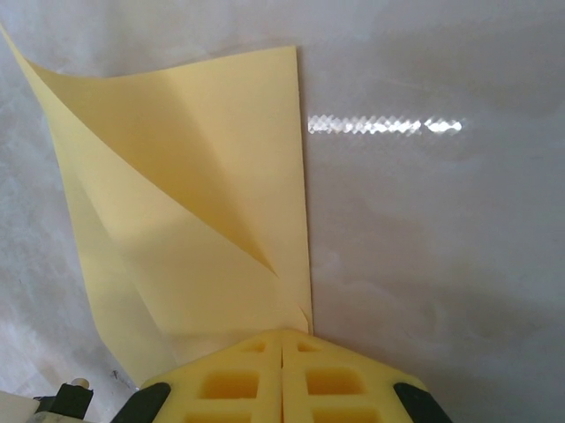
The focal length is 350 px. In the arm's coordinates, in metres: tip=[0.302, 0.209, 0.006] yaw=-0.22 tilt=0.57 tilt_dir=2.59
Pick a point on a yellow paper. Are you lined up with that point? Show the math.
Yellow paper: at (179, 158)
Going straight down, the gripper lands at: (286, 344)
Gap right in the picture ≈ -0.028 m
Gap up in the picture ≈ 0.049 m
Picture right, in the arm's axes = (cos(yaw), sin(yaw)) = (cos(-0.22), sin(-0.22)) = (0.976, -0.218)
Picture up, in the arm's axes = (-sin(yaw), cos(yaw)) = (0.218, 0.976)
Move = gap right × picture right + gap up × picture up = -0.028 × (0.976, -0.218) + 0.049 × (0.218, 0.976) = (-0.017, 0.054) m
Target = tip + move = (0.302, 0.209) + (-0.017, 0.054) = (0.285, 0.263) m
Length of the move = √((-0.017)² + 0.054²) = 0.057 m
Lined up (within 0.02 m)? 0.057 ≥ 0.02, so no
